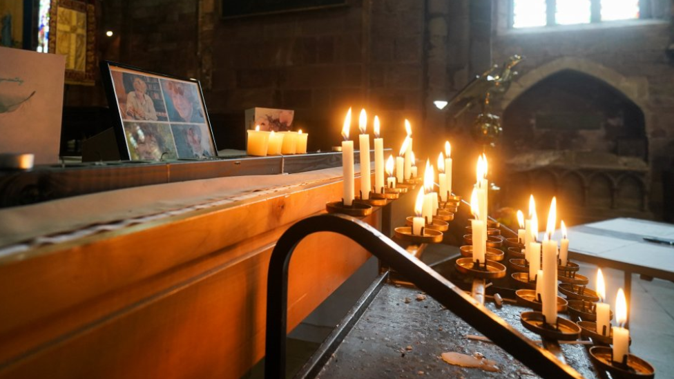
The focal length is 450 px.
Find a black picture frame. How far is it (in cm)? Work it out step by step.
Location: (157, 114)
Edges: (101, 74), (216, 156)
Apparent size = √((216 - 101)² + (156 - 74)²) = 141 px
Physical size ≈ 28.9 cm
Depth = focal length · physical size / apparent size = 450 · 28.9 / 141 = 92.2 cm
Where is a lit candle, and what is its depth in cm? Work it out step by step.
Location: (550, 269)
Edges: (550, 323), (552, 197)
Apparent size = √((552 - 550)² + (323 - 197)²) = 126 px
Physical size ≈ 16.6 cm
Depth = focal length · physical size / apparent size = 450 · 16.6 / 126 = 59.3 cm
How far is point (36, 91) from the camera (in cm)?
70.5
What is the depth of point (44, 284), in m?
0.386
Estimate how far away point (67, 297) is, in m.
0.405
